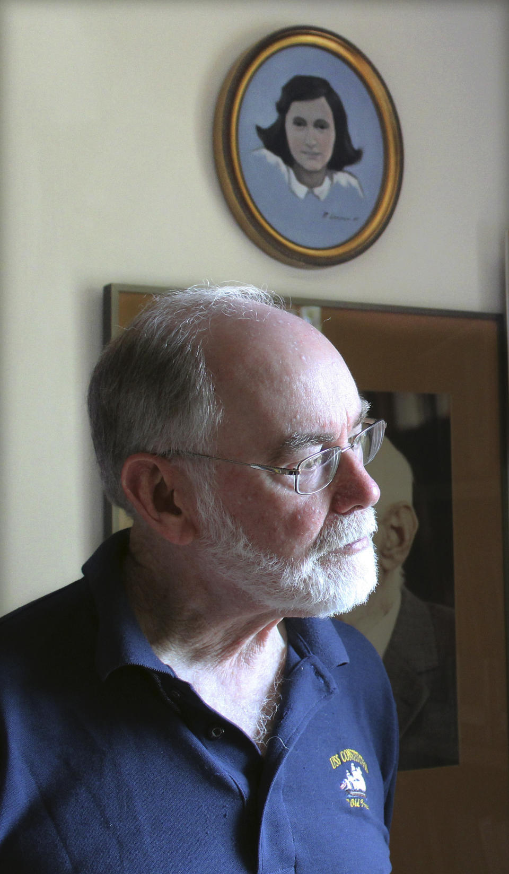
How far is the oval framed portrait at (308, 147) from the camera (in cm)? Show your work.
Opposite edges: (308, 27), (308, 268)
Real size ≈ 22.0 cm
Size in the image = 268 - 27 = 241 px
Focal length ≈ 1990 px
Distance from the camera = focal length · real size / size in the image = 1990 · 22.0 / 241 = 181.7 cm
